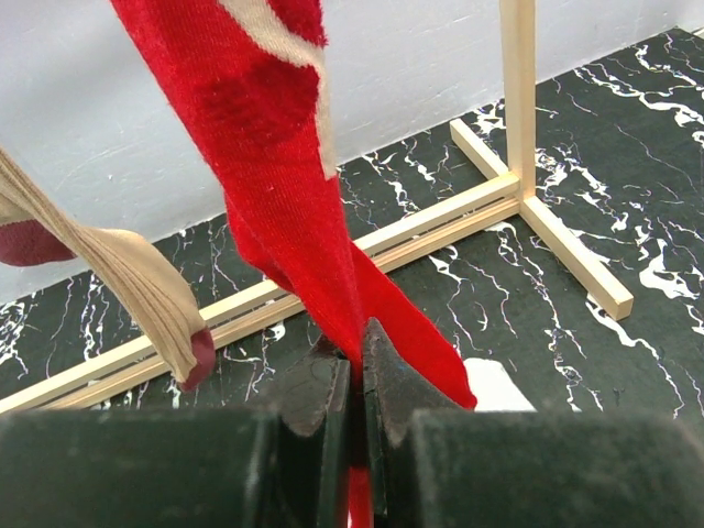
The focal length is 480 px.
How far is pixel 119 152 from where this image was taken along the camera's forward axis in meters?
0.49

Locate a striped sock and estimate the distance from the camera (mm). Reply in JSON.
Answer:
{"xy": [117, 263], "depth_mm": 254}

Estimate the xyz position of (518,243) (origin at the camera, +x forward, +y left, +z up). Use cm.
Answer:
(40.7, -14.4, 1.8)

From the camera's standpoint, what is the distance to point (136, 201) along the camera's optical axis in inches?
20.69

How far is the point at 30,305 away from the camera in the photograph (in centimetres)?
55.0

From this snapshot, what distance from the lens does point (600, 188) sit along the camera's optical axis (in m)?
0.42

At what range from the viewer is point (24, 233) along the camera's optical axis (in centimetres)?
24.6

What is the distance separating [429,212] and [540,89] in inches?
10.10

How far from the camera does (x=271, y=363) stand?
0.40 m

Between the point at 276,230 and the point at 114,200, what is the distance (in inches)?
18.99

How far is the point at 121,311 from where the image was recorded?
497 mm

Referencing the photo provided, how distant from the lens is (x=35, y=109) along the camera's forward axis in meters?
0.44

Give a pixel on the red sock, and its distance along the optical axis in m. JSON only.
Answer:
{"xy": [281, 166], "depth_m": 0.099}

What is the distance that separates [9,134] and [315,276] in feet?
1.56

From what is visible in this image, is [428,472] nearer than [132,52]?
Yes

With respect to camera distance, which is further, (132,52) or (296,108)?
(132,52)

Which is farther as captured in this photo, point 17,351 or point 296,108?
point 17,351

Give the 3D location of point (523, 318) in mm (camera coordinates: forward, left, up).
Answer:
(361, -132, -42)

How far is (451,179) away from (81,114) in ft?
1.19
